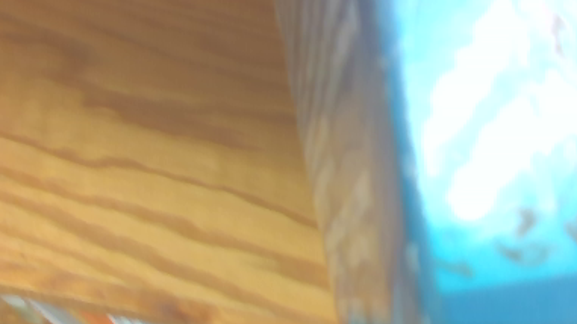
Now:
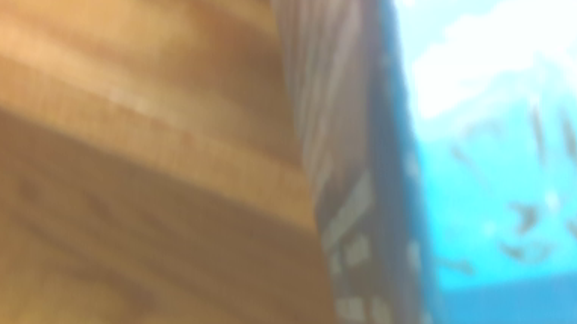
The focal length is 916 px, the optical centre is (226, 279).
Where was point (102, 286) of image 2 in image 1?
[41, 45]
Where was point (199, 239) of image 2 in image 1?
out of view
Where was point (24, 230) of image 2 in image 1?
out of view
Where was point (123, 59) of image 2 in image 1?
out of view
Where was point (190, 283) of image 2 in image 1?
[121, 30]
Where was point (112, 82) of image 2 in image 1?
out of view
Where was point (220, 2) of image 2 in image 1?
out of view
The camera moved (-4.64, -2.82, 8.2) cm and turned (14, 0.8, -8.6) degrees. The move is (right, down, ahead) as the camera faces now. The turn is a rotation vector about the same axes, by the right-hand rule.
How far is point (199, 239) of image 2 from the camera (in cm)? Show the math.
Same point in image 1: out of view, so can't triangulate
Depth by eye: about 64.8 cm
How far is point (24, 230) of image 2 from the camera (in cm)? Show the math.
Same point in image 1: out of view, so can't triangulate
Depth by eye: about 61.6 cm
